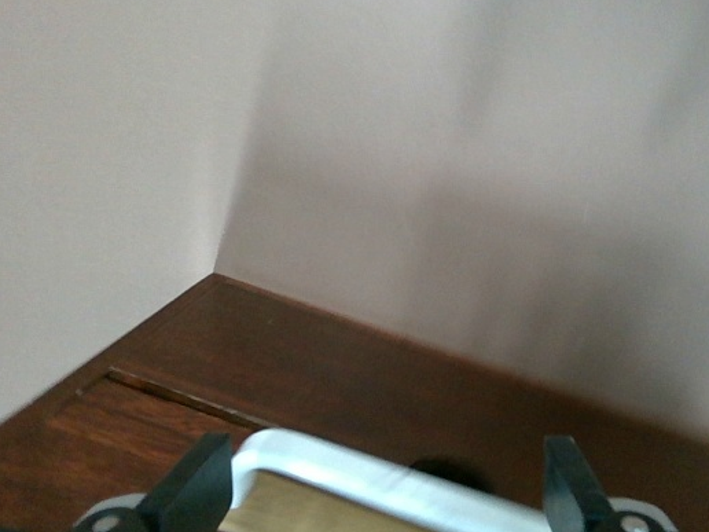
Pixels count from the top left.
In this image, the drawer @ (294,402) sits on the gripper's left.
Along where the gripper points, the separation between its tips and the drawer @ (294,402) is 8 centimeters.
